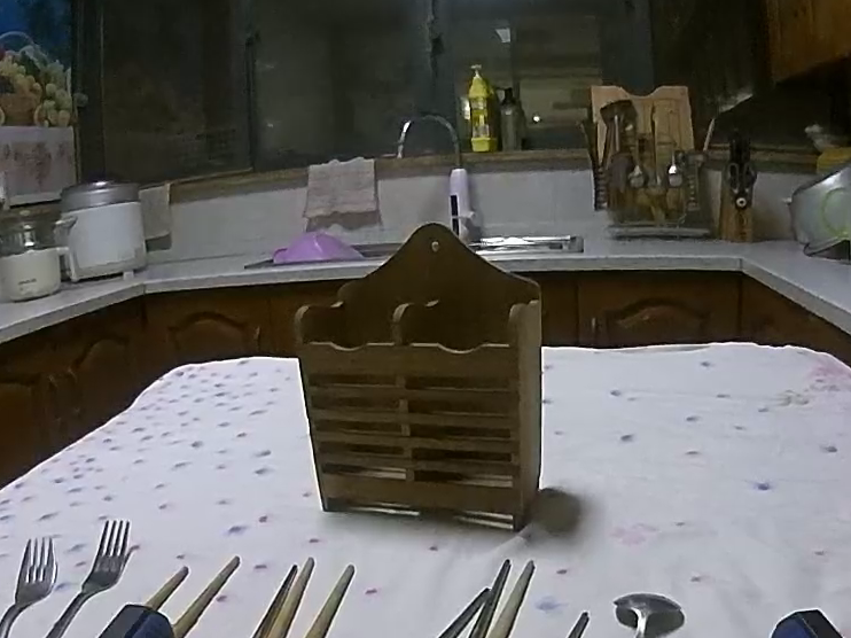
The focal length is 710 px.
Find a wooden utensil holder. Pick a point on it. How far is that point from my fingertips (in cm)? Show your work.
Where the fingertips would meet: pixel (475, 601), depth ≈ 12.9 cm
Wooden utensil holder: pixel (420, 367), depth ≈ 42.3 cm
Forward = object depth − fingertip depth = 42.3 − 12.9 = 29.4 cm
Right of the fingertips ≈ -3.1 cm
Down from the fingertips ≈ -6.0 cm
Total distance = √(forward² + right² + down²) = √(29.4² + (-3.1)² + (-6.0)²) = 30.2 cm
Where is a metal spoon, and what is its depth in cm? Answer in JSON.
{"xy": [649, 615], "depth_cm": 33.1}
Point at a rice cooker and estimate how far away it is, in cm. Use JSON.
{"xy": [101, 217], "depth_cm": 173.5}
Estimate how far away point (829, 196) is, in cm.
130.6
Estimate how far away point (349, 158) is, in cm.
214.6
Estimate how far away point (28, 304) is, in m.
1.40
